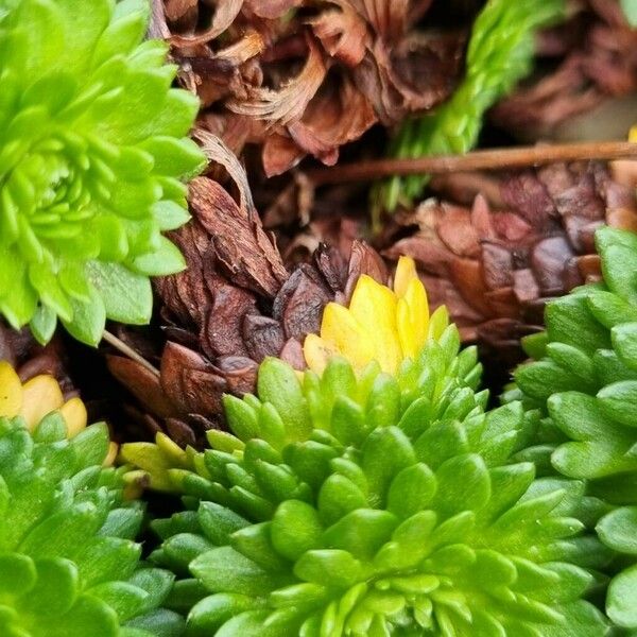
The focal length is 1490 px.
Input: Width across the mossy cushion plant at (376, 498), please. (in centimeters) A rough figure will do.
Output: My estimate is 2 cm.
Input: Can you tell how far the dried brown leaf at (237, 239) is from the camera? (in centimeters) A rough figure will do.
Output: About 7 cm.
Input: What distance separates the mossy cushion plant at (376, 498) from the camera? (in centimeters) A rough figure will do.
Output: Approximately 6 cm.
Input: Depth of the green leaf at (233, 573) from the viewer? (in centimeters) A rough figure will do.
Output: It's roughly 6 cm from the lens.
